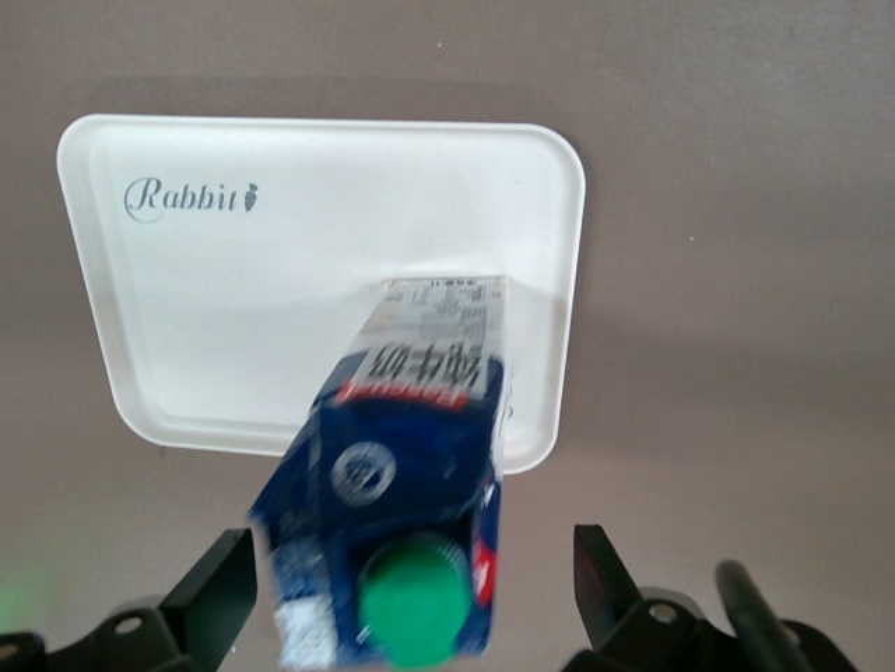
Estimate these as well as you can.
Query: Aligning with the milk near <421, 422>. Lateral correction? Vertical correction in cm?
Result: right by 0.2 cm; up by 3.2 cm
